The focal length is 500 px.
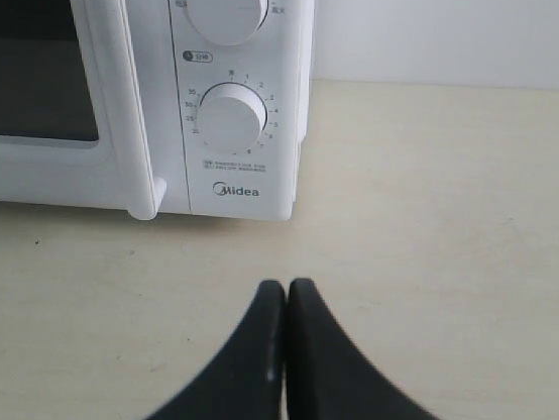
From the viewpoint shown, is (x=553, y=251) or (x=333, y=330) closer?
(x=333, y=330)

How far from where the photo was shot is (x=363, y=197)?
17.27 inches

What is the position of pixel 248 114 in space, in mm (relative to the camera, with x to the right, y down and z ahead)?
(-20, -62, 319)

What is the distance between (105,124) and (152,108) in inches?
1.30

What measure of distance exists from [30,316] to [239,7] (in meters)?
0.234

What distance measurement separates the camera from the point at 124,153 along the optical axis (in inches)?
13.04

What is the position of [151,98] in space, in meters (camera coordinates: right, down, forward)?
(-0.087, -0.076, 0.338)

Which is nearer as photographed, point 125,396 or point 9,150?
point 125,396

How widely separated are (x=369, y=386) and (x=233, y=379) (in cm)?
2.0

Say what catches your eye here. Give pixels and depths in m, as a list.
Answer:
- dial panel (205,70): 0.318 m

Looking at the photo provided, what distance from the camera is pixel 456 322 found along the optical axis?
1.080ft

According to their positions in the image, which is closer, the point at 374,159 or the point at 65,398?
the point at 65,398

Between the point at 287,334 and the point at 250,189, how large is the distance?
27.9 centimetres

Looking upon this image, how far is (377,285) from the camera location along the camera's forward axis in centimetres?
35.5

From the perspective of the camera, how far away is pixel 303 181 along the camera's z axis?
45.9cm

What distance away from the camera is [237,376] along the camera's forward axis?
0.077m

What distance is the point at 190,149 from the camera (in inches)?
14.02

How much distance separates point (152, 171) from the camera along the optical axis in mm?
374
